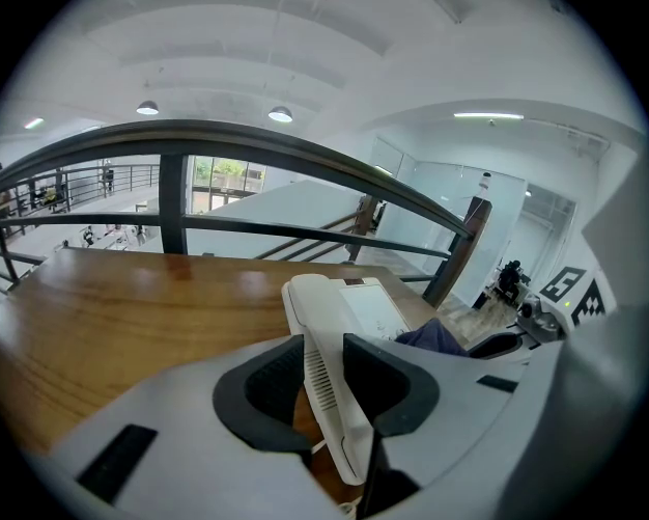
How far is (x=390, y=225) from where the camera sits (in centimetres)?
464.7

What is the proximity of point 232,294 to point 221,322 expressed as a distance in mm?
58

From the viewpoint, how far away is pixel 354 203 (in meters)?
2.429

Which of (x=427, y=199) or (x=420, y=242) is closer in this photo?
(x=427, y=199)

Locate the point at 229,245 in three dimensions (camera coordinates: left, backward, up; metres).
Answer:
(1.307, -1.965, 0.202)

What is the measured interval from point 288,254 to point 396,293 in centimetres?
202.2

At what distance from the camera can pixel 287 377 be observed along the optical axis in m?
0.085

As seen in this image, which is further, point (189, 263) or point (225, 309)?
point (189, 263)

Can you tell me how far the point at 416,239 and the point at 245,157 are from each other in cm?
463.2

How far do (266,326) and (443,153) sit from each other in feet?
17.654

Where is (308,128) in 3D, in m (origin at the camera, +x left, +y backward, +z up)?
(0.476, -3.828, 3.904)

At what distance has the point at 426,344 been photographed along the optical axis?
5.77 inches

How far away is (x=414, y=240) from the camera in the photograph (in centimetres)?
406.2

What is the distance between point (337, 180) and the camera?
39.4 centimetres

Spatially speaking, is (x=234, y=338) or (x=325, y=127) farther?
(x=325, y=127)

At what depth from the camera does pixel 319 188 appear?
6.903ft

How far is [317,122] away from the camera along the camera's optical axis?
11.962 ft

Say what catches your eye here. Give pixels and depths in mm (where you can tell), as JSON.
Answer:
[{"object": "dark metal railing", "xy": [250, 141], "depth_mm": 274}, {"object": "wooden table", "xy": [115, 317]}, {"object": "white telephone", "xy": [348, 308]}]
